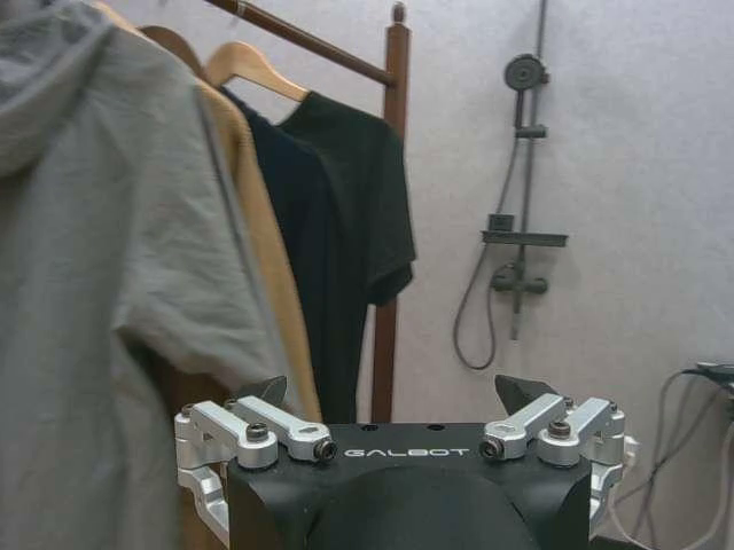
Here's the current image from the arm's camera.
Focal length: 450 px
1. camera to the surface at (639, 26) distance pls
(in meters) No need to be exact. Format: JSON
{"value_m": 1.46}
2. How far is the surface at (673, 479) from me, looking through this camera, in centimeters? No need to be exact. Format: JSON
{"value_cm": 150}
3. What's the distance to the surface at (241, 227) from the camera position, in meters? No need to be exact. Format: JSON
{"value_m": 0.39}
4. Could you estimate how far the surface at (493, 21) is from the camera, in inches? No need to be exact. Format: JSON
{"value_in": 63}
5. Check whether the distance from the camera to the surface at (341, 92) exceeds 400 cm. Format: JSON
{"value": false}
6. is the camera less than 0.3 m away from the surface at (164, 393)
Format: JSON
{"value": false}
